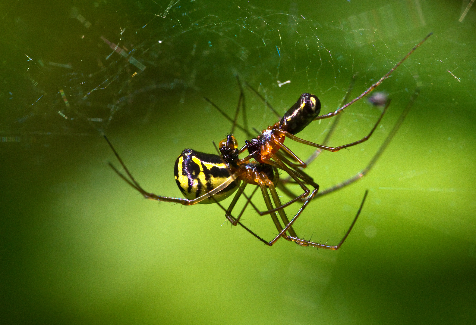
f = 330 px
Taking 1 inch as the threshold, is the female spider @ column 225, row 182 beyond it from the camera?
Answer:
No
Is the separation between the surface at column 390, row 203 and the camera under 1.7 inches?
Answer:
Yes
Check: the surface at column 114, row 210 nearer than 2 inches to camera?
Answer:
Yes
